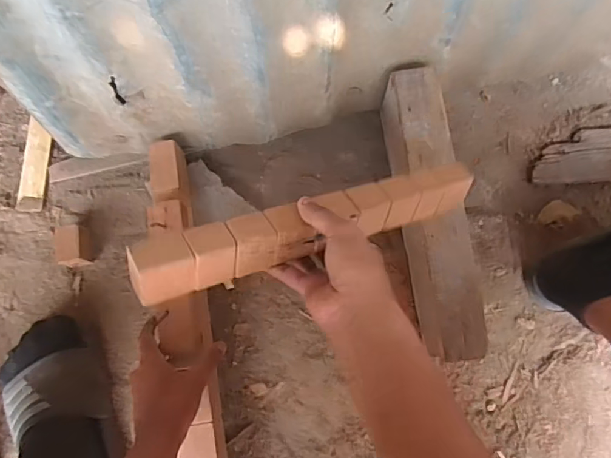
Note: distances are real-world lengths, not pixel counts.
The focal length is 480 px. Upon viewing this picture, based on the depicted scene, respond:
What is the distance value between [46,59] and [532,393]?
2.216 ft

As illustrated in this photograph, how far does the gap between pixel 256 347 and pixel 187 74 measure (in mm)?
347

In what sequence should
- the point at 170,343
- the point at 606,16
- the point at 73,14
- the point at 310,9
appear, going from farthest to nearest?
1. the point at 606,16
2. the point at 170,343
3. the point at 310,9
4. the point at 73,14

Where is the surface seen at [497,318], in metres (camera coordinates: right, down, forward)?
(0.255, 0.118, 0.640)

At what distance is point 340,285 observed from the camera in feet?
1.11

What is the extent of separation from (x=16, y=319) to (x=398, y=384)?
21.78 inches

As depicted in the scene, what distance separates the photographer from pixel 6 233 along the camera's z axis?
66.2 cm

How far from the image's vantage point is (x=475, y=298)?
53.9cm

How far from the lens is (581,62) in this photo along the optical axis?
0.70 m

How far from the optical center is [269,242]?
38.3 centimetres

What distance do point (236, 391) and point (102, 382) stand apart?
0.16 meters

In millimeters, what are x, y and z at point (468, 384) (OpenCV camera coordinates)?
(208, 198, 616)

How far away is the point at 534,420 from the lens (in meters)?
0.61

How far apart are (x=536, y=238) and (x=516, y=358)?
16.5cm

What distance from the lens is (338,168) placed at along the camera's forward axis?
0.69 m

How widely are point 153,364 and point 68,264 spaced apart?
217 millimetres

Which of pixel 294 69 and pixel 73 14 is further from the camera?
pixel 294 69

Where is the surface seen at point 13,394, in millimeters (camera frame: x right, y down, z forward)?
(-335, 190, 562)

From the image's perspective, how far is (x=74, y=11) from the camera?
16.82 inches

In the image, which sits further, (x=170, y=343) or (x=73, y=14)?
(x=170, y=343)

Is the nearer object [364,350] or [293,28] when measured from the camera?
[364,350]

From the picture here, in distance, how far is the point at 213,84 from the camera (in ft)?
1.79

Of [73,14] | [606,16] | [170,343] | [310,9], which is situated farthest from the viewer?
[606,16]
